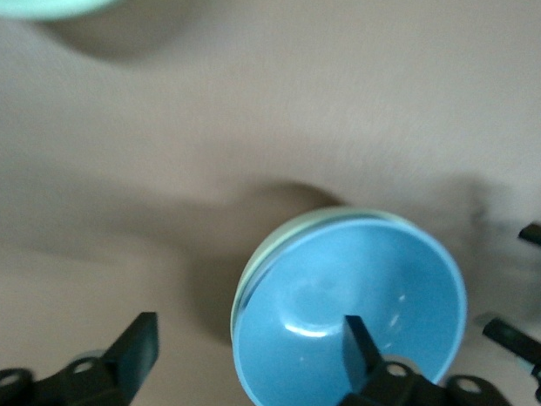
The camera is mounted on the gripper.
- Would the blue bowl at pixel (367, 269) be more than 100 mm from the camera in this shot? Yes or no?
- Yes
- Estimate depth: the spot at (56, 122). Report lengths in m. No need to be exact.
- 0.19 m
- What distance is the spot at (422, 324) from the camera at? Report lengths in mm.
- 211 mm
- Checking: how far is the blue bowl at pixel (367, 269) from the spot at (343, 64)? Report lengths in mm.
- 133 mm
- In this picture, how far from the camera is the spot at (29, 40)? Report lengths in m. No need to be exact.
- 0.18 m
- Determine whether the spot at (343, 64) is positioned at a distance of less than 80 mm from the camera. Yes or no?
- No
